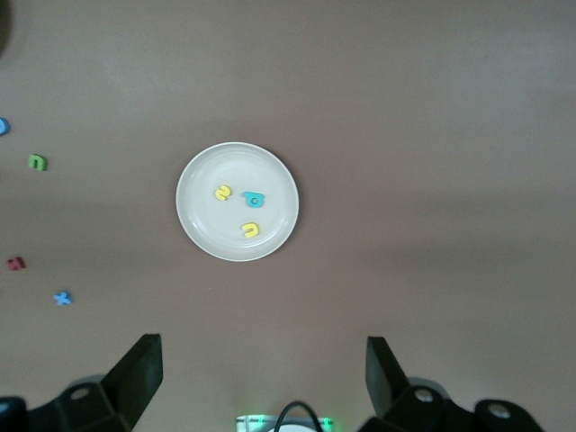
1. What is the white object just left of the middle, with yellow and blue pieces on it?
A plate
2. Tell me the distance from the viewpoint to point 389,310. Roughly is fine.
Point 389,310 sits about 0.63 m away.
3. How far is the beige plate at 237,201 from me, looking through this camera? Roughly is fine.
0.58 m from the camera.
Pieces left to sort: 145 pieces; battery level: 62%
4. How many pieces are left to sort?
There are 145 pieces left to sort.
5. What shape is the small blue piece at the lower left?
It is shaped like a cross or an X.
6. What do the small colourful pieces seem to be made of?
They seem to be made of plastic.
